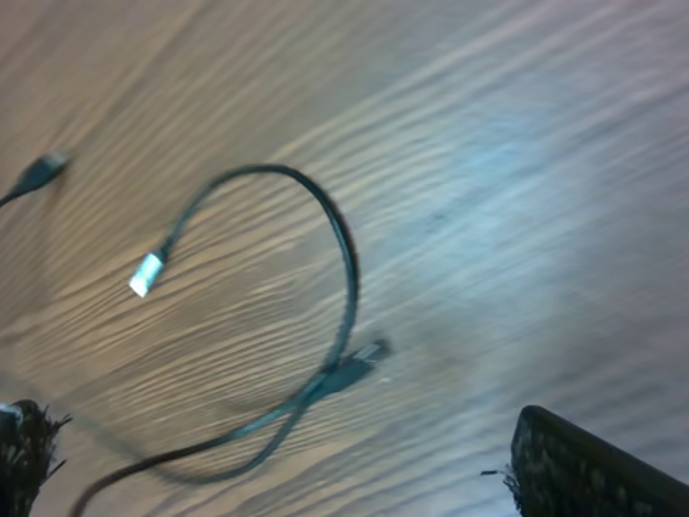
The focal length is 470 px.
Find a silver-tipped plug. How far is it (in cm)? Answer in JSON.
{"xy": [151, 266], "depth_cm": 31.5}
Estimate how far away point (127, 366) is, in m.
0.323
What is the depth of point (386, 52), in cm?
24.5
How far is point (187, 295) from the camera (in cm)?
30.1
